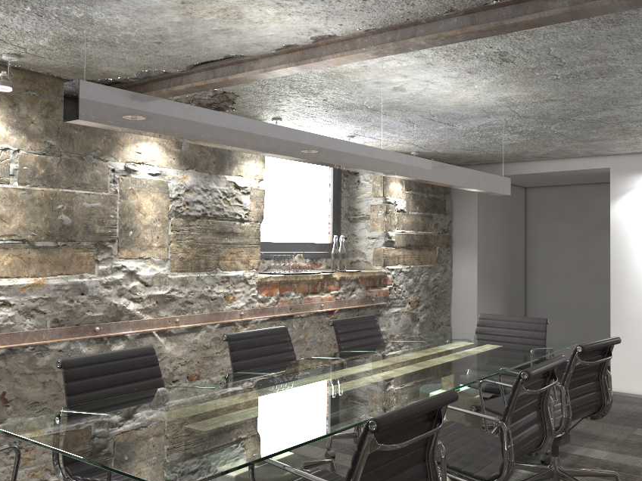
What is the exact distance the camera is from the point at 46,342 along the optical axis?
11.0 feet

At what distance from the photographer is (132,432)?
2051 millimetres

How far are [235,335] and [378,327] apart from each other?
1284 mm

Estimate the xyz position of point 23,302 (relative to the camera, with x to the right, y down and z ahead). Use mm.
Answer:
(-1470, 305, 3319)

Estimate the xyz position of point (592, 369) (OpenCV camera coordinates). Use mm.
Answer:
(1376, 654, 3431)

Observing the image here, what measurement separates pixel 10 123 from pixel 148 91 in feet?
2.30

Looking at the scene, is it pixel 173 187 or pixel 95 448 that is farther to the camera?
pixel 173 187

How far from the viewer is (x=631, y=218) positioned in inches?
238

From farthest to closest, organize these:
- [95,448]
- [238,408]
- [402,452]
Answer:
[238,408] → [402,452] → [95,448]

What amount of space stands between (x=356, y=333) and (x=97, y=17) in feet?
8.04

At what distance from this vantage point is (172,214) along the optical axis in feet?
13.4

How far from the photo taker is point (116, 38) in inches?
111

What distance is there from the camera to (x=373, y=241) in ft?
20.0

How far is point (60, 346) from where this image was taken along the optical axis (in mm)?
3481

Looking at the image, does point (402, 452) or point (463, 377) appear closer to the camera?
point (402, 452)

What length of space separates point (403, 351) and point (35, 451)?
1965mm

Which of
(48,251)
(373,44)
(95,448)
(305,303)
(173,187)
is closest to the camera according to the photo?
(95,448)

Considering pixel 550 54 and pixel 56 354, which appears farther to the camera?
pixel 56 354

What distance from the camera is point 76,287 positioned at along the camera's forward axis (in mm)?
3542

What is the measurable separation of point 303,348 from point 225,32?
292 centimetres

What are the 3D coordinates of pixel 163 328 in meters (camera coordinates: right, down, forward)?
(-0.93, 0.52, 3.95)

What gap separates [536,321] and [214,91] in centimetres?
249

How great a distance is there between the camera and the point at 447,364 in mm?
3310
